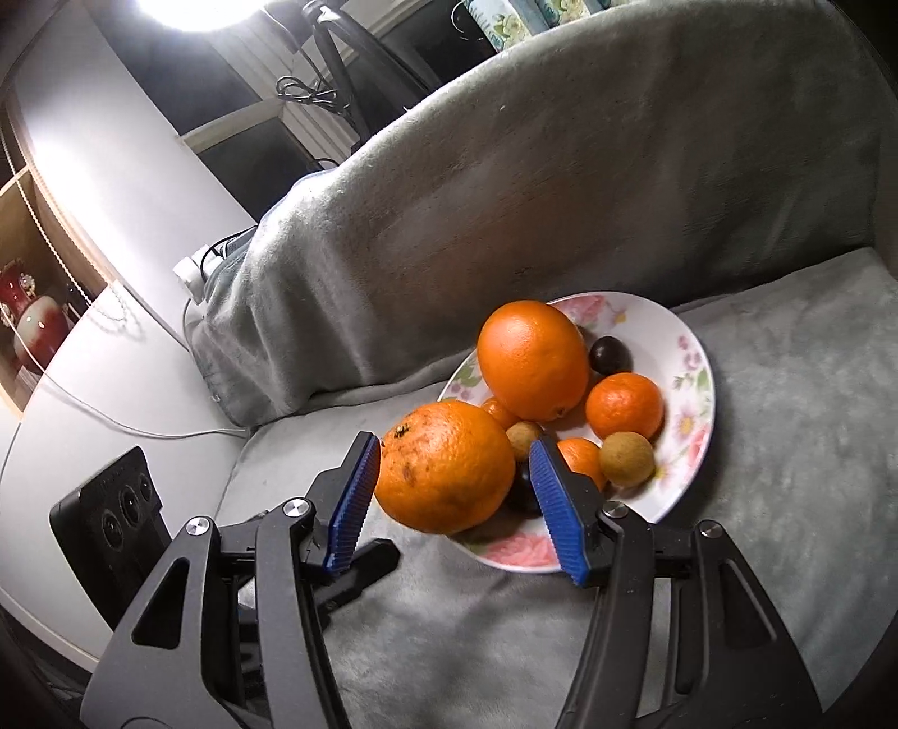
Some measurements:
If the aim is to nudge the dark plum so it ends up further from the speckled orange at column 443, row 467, should the gripper contact the dark plum on its left or right side from the camera's perspective? -> Left.
In the camera image, which way should you not move to go from the dark plum toward the speckled orange at column 443, row 467, left or right? -> Right.
Would a gripper starting at the left edge of the image have less or more risk of hitting the plate at column 694, row 359 than one at the right edge? -> Less.
Turn the image upside down: which of the speckled orange at column 443, row 467 or the dark plum would now appear higher? -> The speckled orange.
